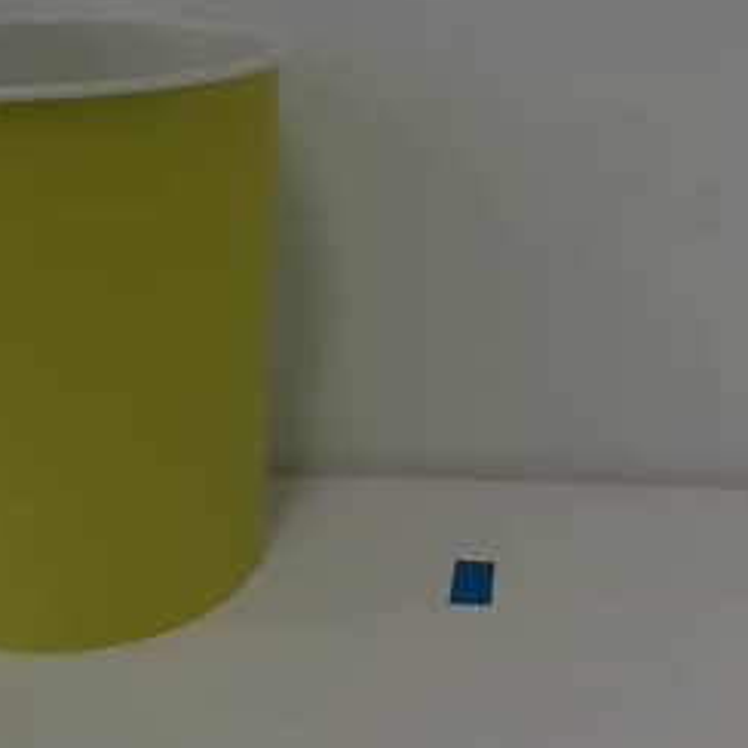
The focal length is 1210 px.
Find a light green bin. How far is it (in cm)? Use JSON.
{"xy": [47, 341], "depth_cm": 42.8}
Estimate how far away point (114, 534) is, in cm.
47.8
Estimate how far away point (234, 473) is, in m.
0.51
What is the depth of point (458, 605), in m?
0.52
